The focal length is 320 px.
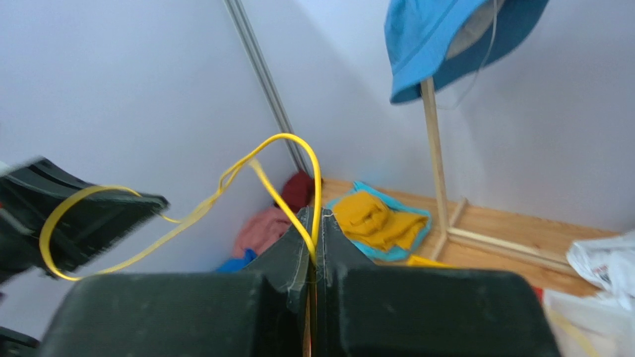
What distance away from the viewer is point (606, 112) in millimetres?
554

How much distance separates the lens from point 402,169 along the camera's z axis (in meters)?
0.929

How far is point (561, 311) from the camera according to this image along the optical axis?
0.544 m

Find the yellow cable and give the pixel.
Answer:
(287, 138)

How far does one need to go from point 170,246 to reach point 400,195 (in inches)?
26.62

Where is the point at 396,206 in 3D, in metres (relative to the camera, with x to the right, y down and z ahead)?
(0.235, 0.083, 0.911)

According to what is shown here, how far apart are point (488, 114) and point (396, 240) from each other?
0.349 metres

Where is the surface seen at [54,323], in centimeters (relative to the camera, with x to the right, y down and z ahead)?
(-2.6, 1.5, 3.2)

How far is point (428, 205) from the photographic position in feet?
2.985

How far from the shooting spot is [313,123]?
40.42 inches

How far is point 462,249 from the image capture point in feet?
2.510

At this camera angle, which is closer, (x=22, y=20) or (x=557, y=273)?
(x=22, y=20)

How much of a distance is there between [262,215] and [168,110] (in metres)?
0.414

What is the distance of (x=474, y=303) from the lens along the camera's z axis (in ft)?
0.103

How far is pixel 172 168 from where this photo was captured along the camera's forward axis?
2.733 feet

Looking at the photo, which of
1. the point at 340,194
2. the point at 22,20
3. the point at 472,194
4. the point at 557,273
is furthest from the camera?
the point at 340,194

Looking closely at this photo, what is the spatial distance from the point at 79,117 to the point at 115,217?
51.3cm

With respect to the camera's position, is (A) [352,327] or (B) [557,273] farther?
(B) [557,273]
